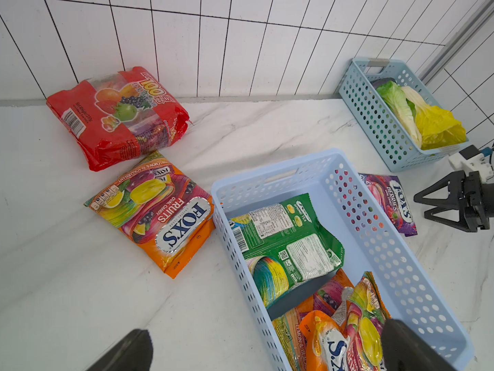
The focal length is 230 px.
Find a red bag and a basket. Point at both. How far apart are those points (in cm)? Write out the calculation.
Red bag: pixel (122, 116), depth ≈ 34.8 cm
Basket: pixel (320, 174), depth ≈ 45.0 cm
Difference across the image ≈ 33.8 cm
Depth difference = 45.0 − 34.8 = 10.2 cm
Straight-line distance = √(difference across the image² + depth difference²) = √(33.8² + 10.2²) = 35.3 cm
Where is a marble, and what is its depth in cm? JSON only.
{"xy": [35, 285], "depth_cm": 27.6}
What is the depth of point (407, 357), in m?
0.07
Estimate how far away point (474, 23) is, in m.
0.57
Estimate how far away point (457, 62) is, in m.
0.61
